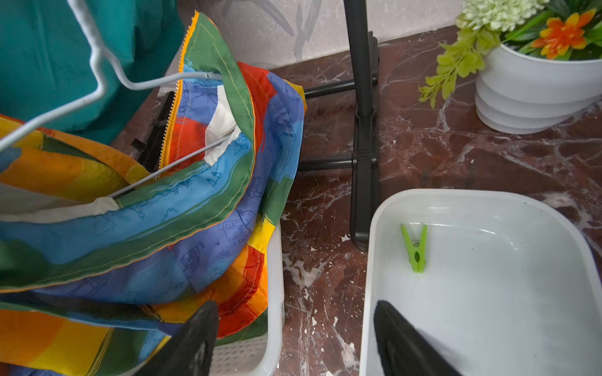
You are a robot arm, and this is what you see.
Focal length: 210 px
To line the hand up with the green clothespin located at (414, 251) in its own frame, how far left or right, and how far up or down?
Right: 14.4 cm, then down: 8.9 cm.
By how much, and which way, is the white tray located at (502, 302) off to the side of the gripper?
Right: 21.4 cm.
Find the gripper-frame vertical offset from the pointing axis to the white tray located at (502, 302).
Down: 10.7 cm.
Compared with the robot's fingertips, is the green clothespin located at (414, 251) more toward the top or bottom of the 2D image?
Top.
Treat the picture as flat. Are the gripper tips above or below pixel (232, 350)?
Above.
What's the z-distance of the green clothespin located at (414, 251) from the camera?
Roughly 25.5 cm.
